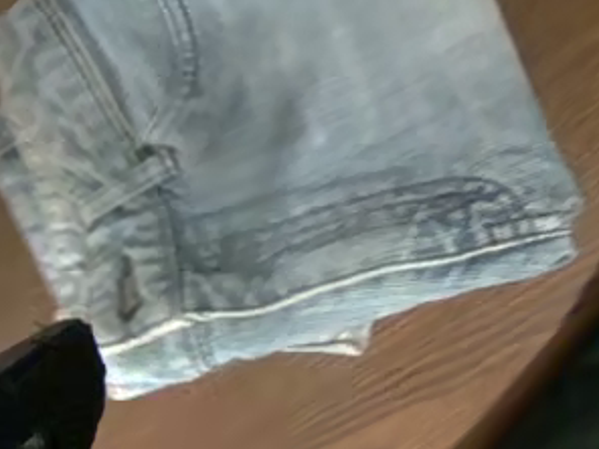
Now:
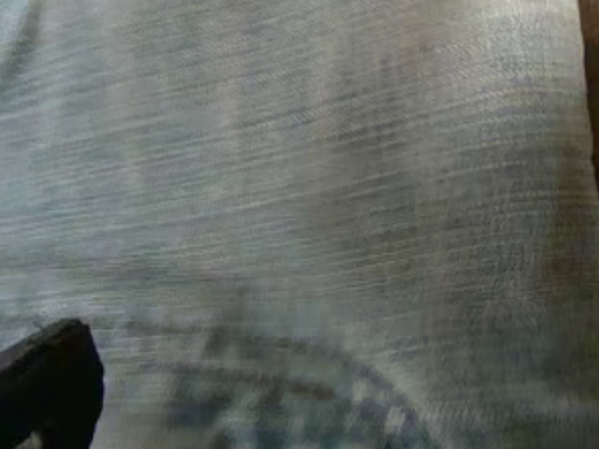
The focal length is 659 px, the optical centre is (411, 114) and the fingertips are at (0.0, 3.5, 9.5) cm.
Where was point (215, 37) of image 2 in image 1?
[349, 66]
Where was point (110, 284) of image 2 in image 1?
[323, 192]
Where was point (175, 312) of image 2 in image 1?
[370, 188]
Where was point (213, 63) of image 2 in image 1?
[351, 78]
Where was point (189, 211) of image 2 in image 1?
[357, 147]
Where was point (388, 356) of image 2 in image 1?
[476, 168]
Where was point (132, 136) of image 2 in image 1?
[317, 121]
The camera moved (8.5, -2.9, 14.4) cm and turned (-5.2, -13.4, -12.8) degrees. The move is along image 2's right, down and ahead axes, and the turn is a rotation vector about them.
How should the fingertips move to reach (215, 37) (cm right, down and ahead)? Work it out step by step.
In image 1: (349, 66)
Lens distortion: small
Without the rotation = (349, 66) rotated by (5.2, 13.4, 12.8) degrees = (522, 10)
Parallax in x = 522 − 215 = 307 px
Pixels from centre = 522 − 411 = 111 px
Depth = (focal length × move right − pixels from centre × move ahead) ÷ parallax = (659 × 8.5 − 111 × 14.4) ÷ 307 = (5601.5 − 1598.4) ÷ 307 = 4003.1 ÷ 307 = 13.0 cm
Right of the camera = (x − centre x) × depth ÷ focal length = (215 − 411) × 13.0 ÷ 659 = -3.9 cm
Down from the camera = (y − centre y) × depth ÷ focal length = (37 − 114) × 13.0 ÷ 659 = -1.5 cm
From the fingertips = (right, down, depth) − fingertips = (-3.9, -1.5, 13.0) − (0.0, 3.5, 9.5) = (-3.9, -5.0, 3.5) cm
Would the fingertips close on that exact spot? no
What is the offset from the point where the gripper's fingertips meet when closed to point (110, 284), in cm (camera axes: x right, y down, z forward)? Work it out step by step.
In image 1: (323, 192)
Lens distortion: small
Without the rotation = (323, 192) rotated by (5.2, 13.4, 12.8) degrees = (468, 128)
Parallax in x = 468 − 110 = 358 px
Pixels from centre = 468 − 411 = 57 px
Depth = (focal length × move right − pixels from centre × move ahead) ÷ parallax = (659 × 8.5 − 57 × 14.4) ÷ 358 = (5601.5 − 820.8) ÷ 358 = 4780.7 ÷ 358 = 13.4 cm
Right of the camera = (x − centre x) × depth ÷ focal length = (110 − 411) × 13.4 ÷ 659 = -6.1 cm
Down from the camera = (y − centre y) × depth ÷ focal length = (284 − 114) × 13.4 ÷ 659 = 3.5 cm
From the fingertips = (right, down, depth) − fingertips = (-6.1, 3.5, 13.4) − (0.0, 3.5, 9.5) = (-6.1, 0.0, 3.9) cm
Would the fingertips close on that exact spot? no
